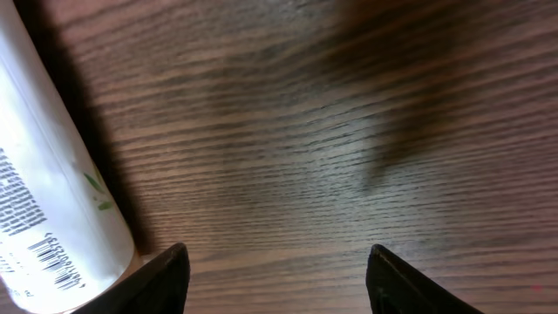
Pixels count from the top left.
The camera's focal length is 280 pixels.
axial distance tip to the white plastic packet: 0.9 cm
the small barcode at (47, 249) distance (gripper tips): 8.3 cm
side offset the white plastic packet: left: 7.8 cm
